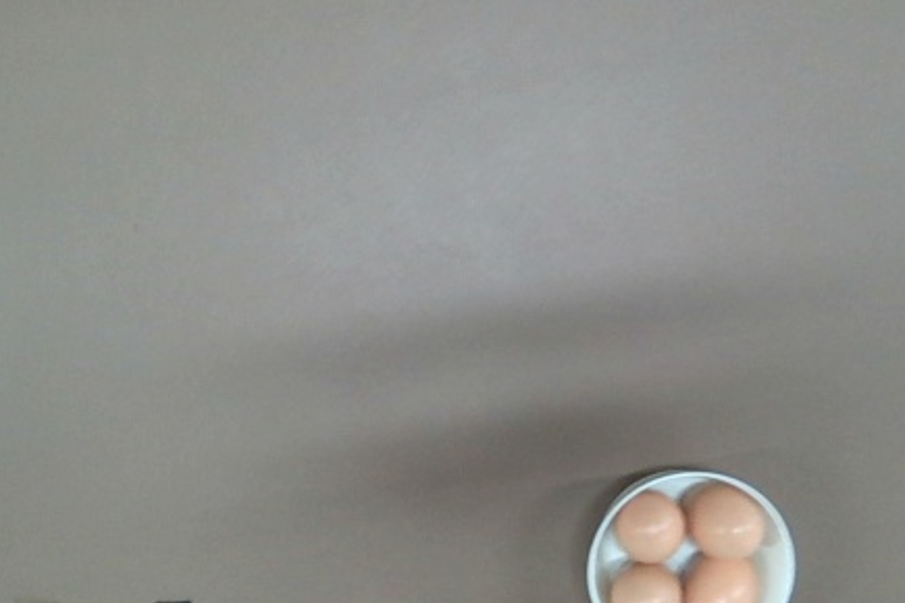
Question: Pushing the egg seen at 650,520 leftward: does that bring it nearer the image centre?
Answer: Yes.

Question: With 12 o'clock as straight ahead, which is closer to the direction of the egg seen at 650,520 for a viewer in front of the camera looking back at it: 3 o'clock or 9 o'clock?
Answer: 9 o'clock.

